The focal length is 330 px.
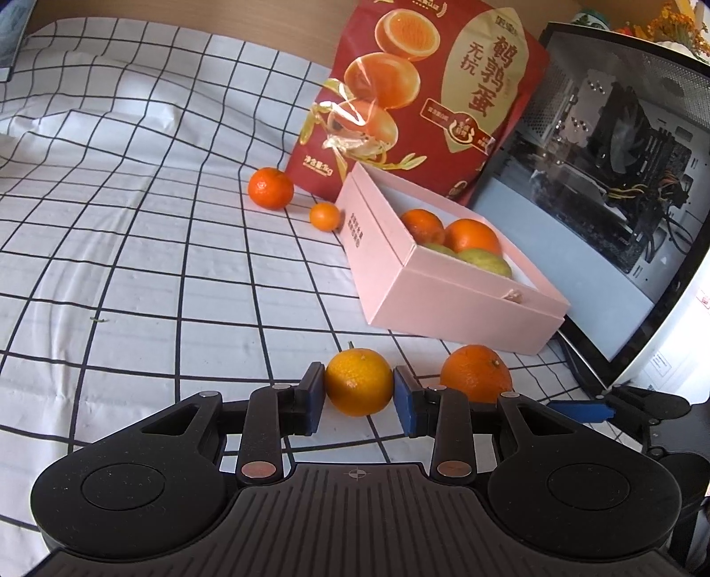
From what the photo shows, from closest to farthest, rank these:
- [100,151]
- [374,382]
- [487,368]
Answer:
[374,382], [487,368], [100,151]

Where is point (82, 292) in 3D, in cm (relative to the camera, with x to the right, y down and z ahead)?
(-15.2, 0.0, 13.8)

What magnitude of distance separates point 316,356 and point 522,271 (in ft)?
0.890

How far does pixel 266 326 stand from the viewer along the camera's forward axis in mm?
189

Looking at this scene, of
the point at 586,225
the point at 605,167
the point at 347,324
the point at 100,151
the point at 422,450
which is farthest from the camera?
the point at 586,225

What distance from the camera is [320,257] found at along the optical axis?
28.1 cm

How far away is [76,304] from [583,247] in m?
0.465

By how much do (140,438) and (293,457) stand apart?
8.2cm

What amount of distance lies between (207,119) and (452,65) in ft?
0.981

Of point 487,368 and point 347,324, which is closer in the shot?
point 487,368

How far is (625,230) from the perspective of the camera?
33.1 centimetres

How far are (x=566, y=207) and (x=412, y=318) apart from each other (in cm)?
34.6

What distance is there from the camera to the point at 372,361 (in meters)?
0.143

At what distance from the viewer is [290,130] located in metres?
0.415

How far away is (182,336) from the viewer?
154mm

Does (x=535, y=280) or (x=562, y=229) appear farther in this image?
(x=562, y=229)

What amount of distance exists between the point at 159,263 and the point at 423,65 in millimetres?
349

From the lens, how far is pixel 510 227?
16.75 inches

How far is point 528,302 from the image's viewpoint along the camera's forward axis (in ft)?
0.829

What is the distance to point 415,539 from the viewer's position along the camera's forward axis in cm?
4.2

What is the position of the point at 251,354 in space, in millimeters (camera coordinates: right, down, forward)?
(-55, 33, 167)

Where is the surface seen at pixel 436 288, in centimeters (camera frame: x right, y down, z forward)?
(5.5, -0.2, 22.1)

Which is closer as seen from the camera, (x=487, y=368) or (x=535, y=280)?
(x=487, y=368)
